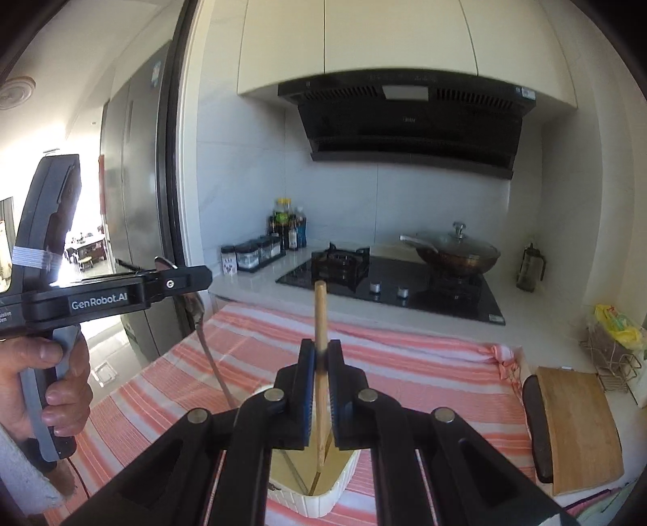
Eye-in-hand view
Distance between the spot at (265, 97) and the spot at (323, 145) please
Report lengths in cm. I get 34.5 cm.
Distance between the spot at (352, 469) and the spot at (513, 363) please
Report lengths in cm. I get 47.8 cm.
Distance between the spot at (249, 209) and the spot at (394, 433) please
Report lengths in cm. I get 106.5 cm.
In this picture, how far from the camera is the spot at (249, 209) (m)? Depth: 1.013 m.
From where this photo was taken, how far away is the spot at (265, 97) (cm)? Looks like 82.7 cm.
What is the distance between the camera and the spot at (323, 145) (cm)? The spot at (323, 145) sits about 98.9 cm away.
